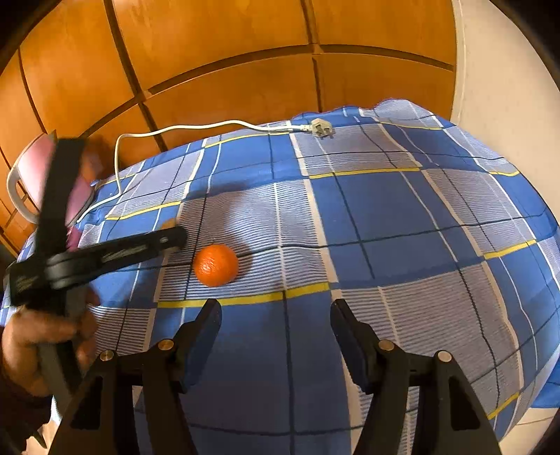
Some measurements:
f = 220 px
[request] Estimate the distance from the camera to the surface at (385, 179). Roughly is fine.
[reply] roughly 24 centimeters
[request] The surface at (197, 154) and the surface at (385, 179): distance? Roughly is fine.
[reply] roughly 32 centimeters
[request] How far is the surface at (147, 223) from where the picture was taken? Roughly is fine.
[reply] roughly 27 centimeters
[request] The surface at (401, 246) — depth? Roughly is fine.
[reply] roughly 18 centimeters
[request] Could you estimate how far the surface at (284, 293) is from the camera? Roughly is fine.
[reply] roughly 17 centimeters
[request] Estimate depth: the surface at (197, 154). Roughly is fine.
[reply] roughly 36 centimeters
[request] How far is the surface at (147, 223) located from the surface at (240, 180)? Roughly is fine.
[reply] roughly 15 centimeters
